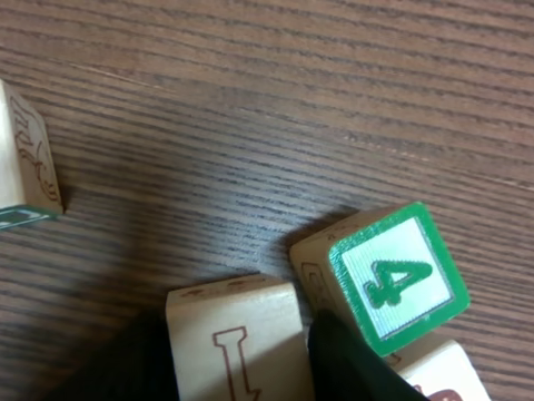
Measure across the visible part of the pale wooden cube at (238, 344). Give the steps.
True span ≈ 3.0 cm
Opposite edges: (172, 355), (303, 334)
Span in pixels = √((303 - 172)² + (355 - 334)²) = 133 px
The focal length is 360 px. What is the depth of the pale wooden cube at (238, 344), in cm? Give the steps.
Depth = focal length · true span / span in pixels = 360 · 3.0 / 133 = 8.1 cm
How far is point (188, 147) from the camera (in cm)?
11.7
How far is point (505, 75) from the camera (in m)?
0.136
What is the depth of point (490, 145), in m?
0.131
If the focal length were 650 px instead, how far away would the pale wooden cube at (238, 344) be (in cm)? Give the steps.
Depth = focal length · true span / span in pixels = 650 · 3.0 / 133 = 14.7 cm
